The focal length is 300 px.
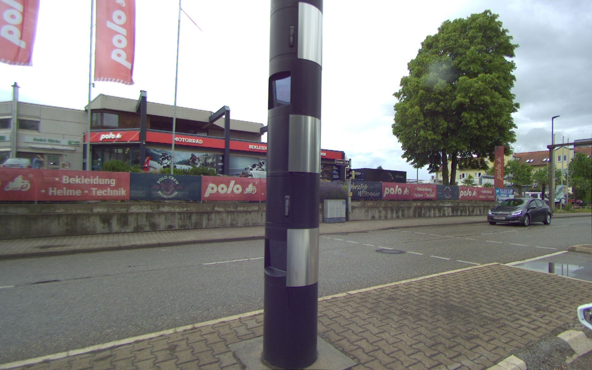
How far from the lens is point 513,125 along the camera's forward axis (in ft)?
93.8

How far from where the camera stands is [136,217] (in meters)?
10.6

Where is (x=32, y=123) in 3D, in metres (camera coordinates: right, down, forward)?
(-28.21, -6.54, 32.23)

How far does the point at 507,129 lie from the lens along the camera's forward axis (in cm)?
2834

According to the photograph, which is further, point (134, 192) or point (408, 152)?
point (408, 152)

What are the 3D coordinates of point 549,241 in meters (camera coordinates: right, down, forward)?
(7.59, 1.59, 9.18)

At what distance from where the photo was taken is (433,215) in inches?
733

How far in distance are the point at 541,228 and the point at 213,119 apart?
3085 centimetres

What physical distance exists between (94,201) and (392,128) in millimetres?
27124

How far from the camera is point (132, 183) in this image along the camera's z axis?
35.0 feet

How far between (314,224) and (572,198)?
4039cm

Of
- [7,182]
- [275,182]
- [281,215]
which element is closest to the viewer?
[281,215]

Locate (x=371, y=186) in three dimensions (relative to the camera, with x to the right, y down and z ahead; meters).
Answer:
(4.10, -0.05, 16.96)

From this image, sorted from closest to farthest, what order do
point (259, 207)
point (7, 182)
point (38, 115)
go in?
1. point (7, 182)
2. point (259, 207)
3. point (38, 115)

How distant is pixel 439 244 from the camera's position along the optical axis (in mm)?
8713

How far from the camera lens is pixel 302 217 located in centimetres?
234

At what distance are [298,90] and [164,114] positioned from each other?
33153 mm

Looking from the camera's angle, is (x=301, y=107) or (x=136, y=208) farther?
(x=136, y=208)

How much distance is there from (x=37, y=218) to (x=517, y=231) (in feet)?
55.3

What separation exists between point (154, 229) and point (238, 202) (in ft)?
11.0

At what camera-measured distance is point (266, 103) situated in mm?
2526

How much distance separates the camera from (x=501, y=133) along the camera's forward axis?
2683 cm

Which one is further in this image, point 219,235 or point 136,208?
point 136,208
